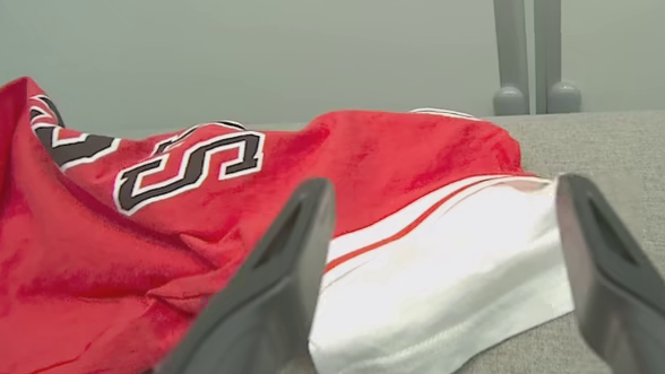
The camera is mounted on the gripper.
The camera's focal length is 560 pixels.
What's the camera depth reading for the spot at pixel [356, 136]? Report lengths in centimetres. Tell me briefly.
Looks like 28.7 centimeters.
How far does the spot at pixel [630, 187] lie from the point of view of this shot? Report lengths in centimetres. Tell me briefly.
About 27.6 centimeters from the camera.
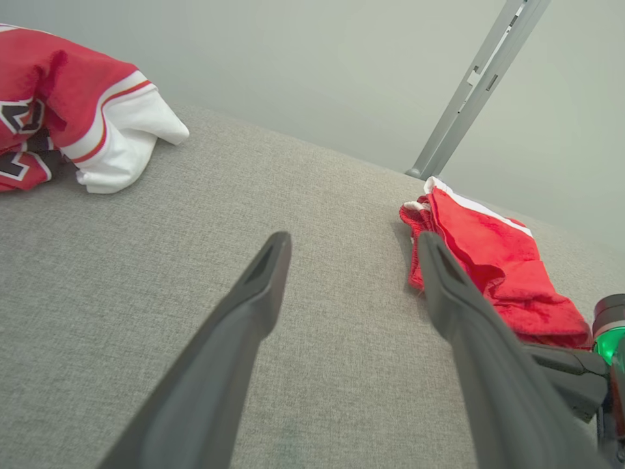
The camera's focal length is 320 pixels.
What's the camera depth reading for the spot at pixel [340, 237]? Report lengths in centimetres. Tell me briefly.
Looks like 28.8 centimeters.
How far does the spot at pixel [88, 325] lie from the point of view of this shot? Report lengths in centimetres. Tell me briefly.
About 18.5 centimeters from the camera.
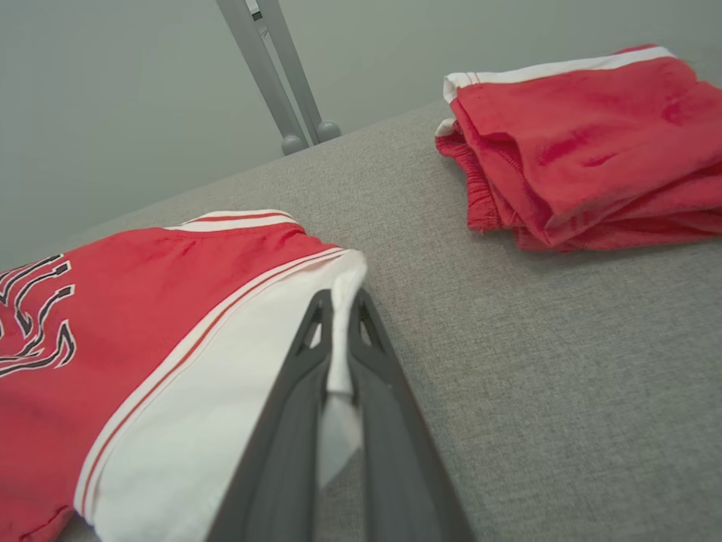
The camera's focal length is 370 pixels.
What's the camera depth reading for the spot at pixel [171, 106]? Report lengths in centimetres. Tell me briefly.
Looks like 58.0 centimeters.
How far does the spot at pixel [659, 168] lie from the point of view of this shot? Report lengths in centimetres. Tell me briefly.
About 16.0 centimeters from the camera.
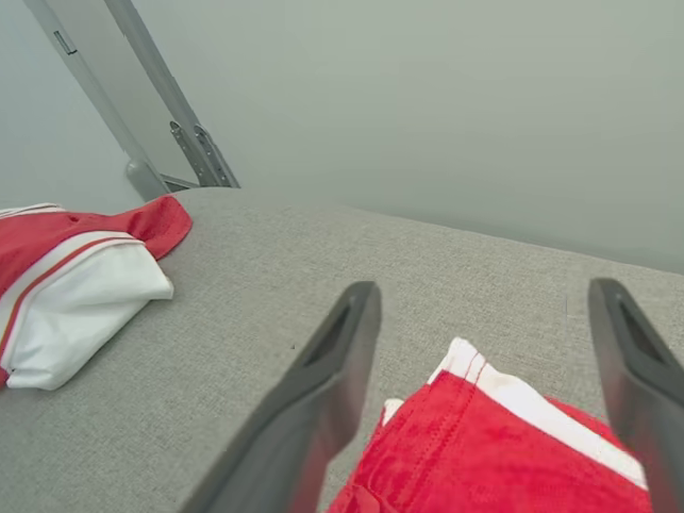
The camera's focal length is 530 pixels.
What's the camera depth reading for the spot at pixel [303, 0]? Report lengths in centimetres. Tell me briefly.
Looks like 69.4 centimeters.
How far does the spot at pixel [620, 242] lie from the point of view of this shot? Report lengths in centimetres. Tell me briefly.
About 62.5 centimeters from the camera.
